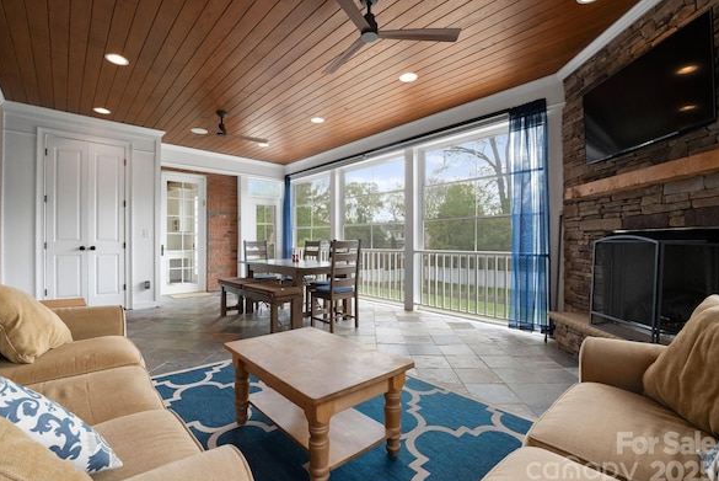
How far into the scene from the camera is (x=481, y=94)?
3845mm

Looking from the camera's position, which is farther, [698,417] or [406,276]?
[406,276]

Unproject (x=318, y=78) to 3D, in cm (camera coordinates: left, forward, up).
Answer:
(39, 333, 156)

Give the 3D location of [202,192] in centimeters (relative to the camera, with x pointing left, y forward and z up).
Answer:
(298, 648, 91)

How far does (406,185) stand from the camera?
4992 millimetres

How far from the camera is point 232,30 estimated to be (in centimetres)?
254

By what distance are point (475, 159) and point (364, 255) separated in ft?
7.93

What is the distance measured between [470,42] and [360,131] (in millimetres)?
2527

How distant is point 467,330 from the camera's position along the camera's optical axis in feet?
12.7

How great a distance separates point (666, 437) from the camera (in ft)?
3.57

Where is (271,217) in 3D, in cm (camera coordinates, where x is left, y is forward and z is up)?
(187, 724, 49)

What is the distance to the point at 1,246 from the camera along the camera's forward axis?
3862 mm

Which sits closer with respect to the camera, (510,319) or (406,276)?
(510,319)

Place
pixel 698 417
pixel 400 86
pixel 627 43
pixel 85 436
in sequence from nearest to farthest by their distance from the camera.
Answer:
pixel 85 436 < pixel 698 417 < pixel 627 43 < pixel 400 86

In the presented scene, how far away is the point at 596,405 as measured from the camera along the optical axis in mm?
1269

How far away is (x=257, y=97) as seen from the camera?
3.79 metres

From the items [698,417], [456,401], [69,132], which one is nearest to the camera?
[698,417]

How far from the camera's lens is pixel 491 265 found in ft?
14.3

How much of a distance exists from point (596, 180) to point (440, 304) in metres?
2.52

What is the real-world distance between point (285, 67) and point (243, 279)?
8.49ft

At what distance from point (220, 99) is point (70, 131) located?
224 centimetres

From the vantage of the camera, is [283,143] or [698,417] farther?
[283,143]

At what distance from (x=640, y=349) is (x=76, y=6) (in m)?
3.73
